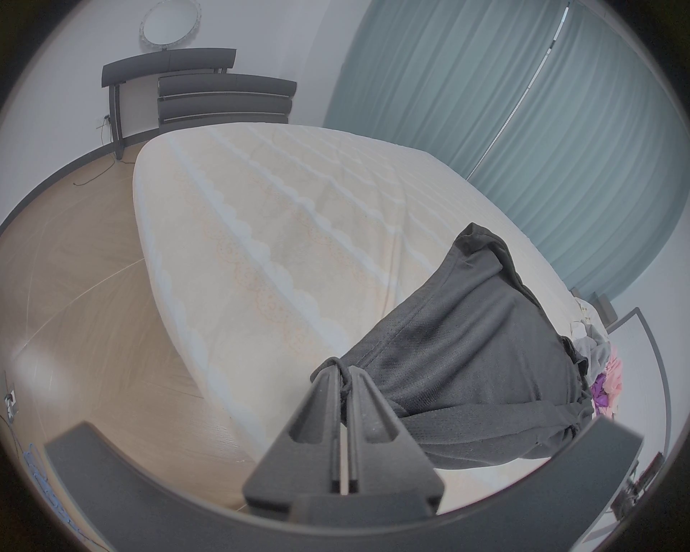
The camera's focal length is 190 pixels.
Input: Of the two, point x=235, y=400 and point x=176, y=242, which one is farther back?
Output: point x=176, y=242
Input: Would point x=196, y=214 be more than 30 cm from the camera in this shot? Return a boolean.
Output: false
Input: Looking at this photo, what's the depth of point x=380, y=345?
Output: 11.8 cm
